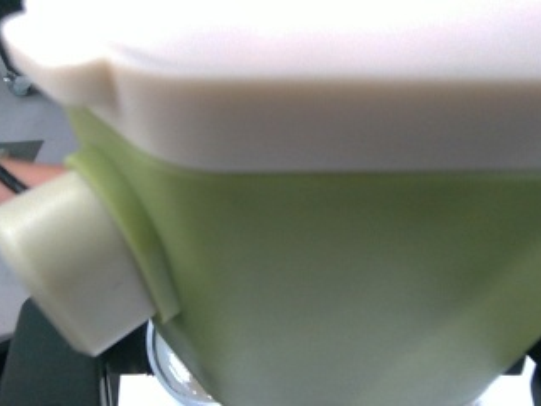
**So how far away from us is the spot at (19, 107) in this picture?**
5.8 ft.

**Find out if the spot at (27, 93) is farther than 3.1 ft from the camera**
Yes.

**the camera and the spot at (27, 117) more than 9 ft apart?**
No.

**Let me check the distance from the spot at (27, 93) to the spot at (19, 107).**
0.4 ft.

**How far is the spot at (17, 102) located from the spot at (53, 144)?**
1.5 ft.

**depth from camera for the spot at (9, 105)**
5.8 ft.

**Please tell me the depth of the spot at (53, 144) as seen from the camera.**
5.1 ft.

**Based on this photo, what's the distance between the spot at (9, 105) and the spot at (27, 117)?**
0.5 ft.

